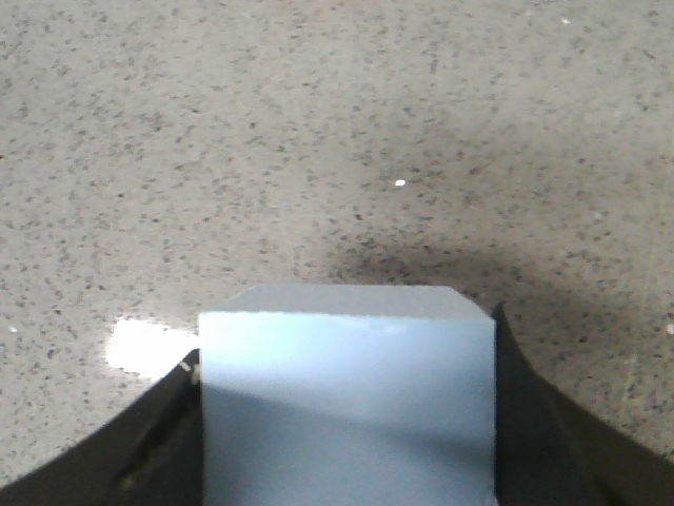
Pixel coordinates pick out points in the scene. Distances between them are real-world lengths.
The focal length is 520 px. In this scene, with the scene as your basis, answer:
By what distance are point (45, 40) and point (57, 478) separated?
226mm

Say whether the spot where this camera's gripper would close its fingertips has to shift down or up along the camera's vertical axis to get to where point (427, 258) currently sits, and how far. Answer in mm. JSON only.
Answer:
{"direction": "up", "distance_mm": 24}

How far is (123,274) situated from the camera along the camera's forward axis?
22.4 cm

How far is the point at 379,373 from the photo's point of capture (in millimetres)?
102

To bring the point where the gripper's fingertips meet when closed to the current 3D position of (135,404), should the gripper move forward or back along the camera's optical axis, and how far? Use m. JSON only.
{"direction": "back", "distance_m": 0.028}

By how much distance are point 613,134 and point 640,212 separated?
1.34 inches

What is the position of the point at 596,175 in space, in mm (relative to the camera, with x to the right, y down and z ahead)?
(109, -27, 216)

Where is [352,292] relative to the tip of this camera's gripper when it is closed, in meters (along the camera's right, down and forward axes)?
(0.002, -0.019, 0.015)

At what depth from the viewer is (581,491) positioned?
0.066m

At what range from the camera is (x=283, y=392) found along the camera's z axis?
0.102m

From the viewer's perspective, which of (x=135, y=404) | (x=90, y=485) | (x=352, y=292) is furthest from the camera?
(x=352, y=292)

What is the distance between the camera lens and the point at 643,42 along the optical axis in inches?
8.65

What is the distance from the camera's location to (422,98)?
0.732ft

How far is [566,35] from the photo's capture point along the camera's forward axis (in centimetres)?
22.2

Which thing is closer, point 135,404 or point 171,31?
point 135,404

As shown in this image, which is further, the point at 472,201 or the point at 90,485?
the point at 472,201

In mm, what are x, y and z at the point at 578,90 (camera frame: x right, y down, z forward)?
(103, -63, 220)

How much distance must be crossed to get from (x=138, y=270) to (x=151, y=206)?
28mm

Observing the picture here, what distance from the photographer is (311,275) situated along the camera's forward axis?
0.219m

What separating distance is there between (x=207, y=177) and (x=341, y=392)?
14.7cm

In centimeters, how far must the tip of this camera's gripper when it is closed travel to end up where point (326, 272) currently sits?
10.4

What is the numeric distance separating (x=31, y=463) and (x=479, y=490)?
0.658 feet

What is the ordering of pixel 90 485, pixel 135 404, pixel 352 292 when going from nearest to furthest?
1. pixel 90 485
2. pixel 135 404
3. pixel 352 292

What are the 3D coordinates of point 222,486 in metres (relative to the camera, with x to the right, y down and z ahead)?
(-0.022, 0.048, 0.101)

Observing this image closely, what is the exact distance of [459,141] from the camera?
0.724 feet

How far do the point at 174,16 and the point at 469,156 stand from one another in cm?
14.4

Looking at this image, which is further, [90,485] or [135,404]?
[135,404]
